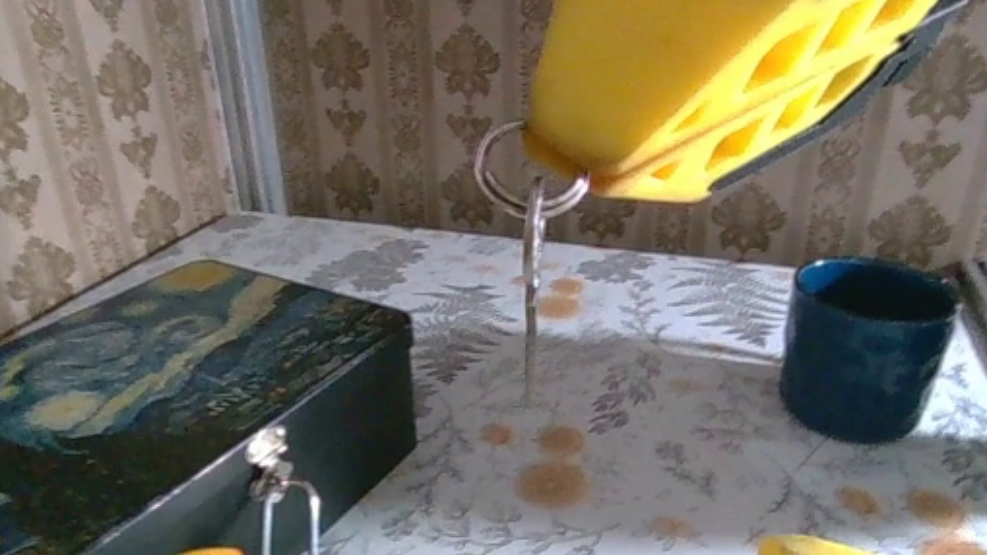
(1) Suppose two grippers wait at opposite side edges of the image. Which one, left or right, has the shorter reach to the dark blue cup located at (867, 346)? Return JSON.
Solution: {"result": "right"}
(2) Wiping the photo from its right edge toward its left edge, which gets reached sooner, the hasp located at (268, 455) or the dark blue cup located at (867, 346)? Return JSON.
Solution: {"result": "the dark blue cup"}
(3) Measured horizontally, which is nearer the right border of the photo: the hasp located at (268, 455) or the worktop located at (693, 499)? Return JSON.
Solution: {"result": "the worktop"}
